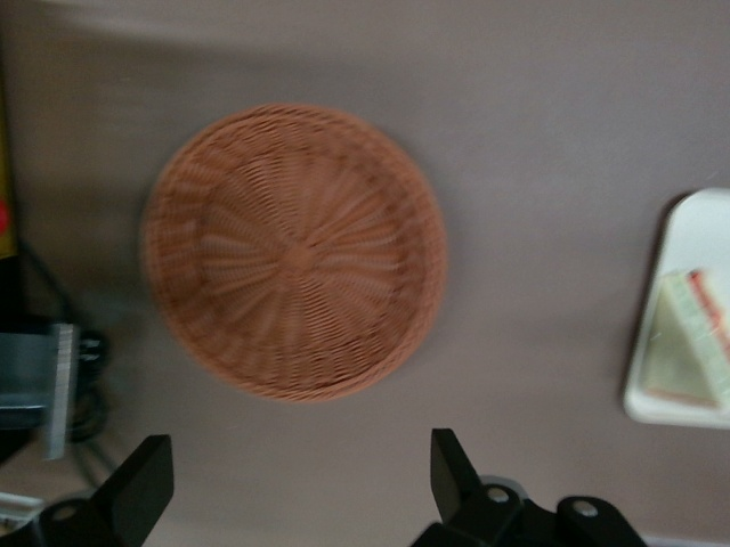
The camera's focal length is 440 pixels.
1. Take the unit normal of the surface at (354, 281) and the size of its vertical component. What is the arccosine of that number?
around 3°
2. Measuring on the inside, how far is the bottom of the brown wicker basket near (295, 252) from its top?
around 42 mm
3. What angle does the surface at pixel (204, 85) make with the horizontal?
around 0°
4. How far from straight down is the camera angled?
around 13°
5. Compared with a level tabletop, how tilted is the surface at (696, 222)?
around 1°
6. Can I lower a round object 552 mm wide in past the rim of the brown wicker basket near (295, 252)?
no
